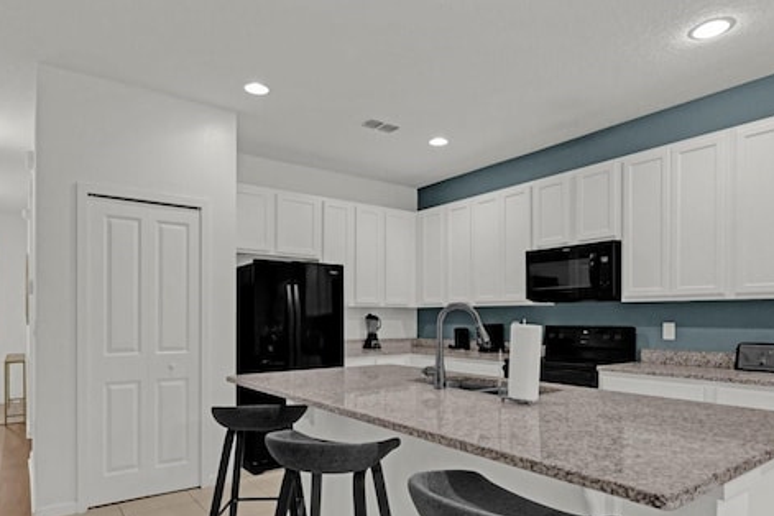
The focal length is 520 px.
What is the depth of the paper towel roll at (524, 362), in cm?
175.8
